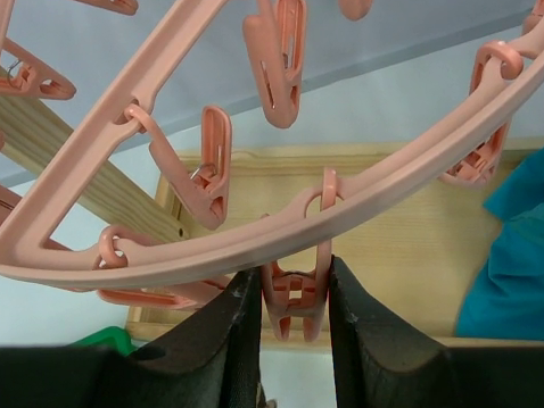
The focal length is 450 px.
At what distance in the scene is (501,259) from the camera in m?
0.456

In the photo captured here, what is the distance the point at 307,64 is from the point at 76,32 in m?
0.299

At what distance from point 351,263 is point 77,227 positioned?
384mm

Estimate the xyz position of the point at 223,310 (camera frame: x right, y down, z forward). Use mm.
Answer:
(-11, 24, 100)

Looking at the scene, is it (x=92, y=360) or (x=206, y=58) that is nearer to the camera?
(x=92, y=360)

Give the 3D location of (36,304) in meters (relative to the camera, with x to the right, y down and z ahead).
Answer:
(-0.307, 0.131, 0.597)

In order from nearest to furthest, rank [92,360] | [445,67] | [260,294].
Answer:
[92,360] → [260,294] → [445,67]

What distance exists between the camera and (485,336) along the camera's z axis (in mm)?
433

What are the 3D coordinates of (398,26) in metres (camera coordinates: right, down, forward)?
(0.177, -0.246, 0.606)

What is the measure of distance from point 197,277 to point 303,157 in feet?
1.401

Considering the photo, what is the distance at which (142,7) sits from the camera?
520 mm

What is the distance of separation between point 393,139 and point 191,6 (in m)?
0.461

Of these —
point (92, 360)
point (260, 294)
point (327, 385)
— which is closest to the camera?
point (92, 360)

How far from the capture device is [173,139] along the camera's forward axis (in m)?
0.674

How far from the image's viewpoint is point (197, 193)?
0.589 feet

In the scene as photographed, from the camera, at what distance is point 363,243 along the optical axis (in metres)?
0.518

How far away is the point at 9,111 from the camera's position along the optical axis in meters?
0.317

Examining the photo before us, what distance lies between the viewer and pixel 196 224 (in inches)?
22.91

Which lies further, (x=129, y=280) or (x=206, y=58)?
(x=206, y=58)

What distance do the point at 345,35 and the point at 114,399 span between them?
0.627 m

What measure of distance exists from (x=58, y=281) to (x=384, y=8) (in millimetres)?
568

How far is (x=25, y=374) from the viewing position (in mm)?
34

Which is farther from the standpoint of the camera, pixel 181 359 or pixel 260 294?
pixel 260 294
